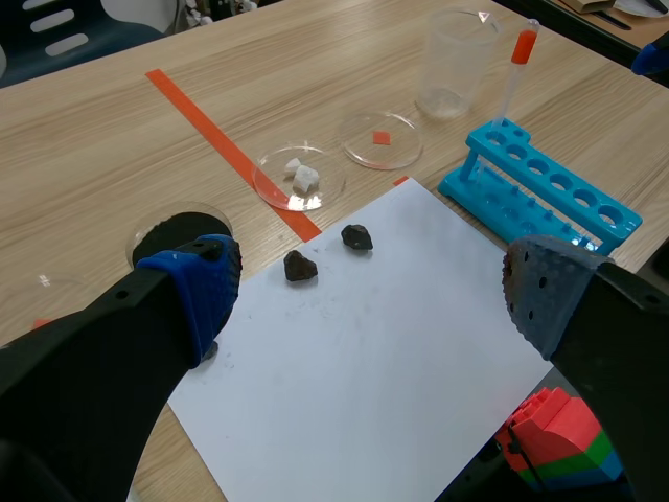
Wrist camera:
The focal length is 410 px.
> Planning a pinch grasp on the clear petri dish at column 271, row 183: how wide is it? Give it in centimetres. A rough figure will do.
9 centimeters
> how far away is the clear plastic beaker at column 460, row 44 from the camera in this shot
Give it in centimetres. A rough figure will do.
41 centimeters
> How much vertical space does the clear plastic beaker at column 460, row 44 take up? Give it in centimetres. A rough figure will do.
9 centimeters
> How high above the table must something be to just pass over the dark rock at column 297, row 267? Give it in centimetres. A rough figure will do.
2 centimeters
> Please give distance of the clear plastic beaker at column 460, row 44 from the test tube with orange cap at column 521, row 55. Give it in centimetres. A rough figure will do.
13 centimeters
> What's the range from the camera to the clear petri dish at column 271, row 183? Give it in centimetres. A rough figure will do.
41 centimeters
